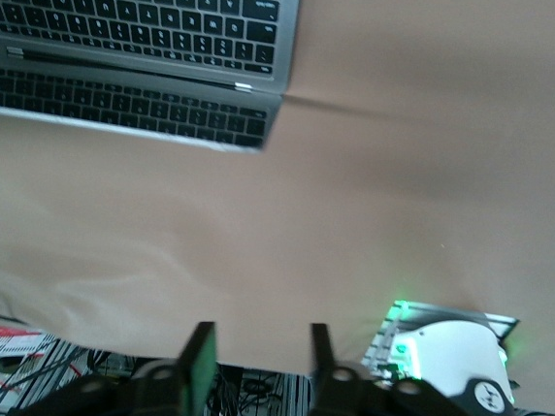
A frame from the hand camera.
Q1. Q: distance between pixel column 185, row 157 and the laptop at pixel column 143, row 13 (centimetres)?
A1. 15.3

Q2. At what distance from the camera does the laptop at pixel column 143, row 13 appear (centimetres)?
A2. 32.8

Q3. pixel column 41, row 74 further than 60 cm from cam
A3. No.

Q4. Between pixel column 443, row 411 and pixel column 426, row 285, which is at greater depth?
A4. pixel column 426, row 285

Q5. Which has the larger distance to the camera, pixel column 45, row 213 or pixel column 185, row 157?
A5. pixel column 45, row 213

